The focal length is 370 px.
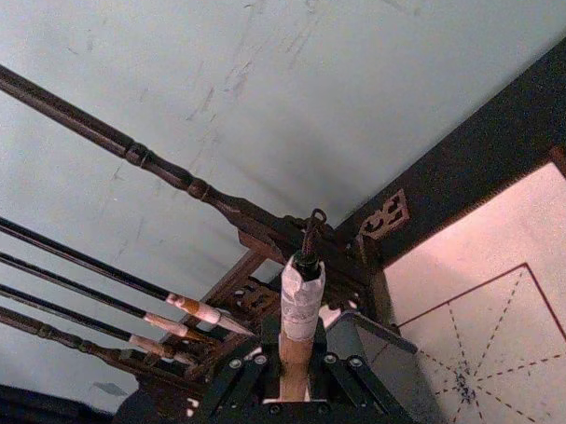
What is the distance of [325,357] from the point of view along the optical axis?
0.15m

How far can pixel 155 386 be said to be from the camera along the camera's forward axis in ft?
1.24

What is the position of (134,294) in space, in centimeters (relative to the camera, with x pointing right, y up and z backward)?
(-21.2, -11.7, -52.0)

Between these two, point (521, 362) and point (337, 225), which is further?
point (337, 225)

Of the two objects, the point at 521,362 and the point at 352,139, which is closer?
the point at 521,362

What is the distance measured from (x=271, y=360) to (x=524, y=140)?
21.6 cm

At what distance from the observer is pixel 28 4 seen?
0.863ft

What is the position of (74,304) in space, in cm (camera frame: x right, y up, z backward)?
(-32.2, -14.3, -55.7)

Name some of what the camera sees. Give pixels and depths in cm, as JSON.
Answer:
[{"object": "handle", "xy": [302, 303], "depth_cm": 12.8}]

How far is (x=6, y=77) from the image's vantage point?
0.18 m

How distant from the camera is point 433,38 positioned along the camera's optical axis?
26.6 cm

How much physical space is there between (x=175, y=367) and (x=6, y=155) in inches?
11.02

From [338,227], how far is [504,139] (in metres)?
0.18

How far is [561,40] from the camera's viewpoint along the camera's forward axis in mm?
262

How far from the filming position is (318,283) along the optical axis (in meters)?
0.12

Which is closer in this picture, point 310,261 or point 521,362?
point 310,261

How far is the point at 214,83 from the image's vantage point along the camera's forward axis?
299 mm

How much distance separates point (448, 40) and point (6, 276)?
0.62 metres
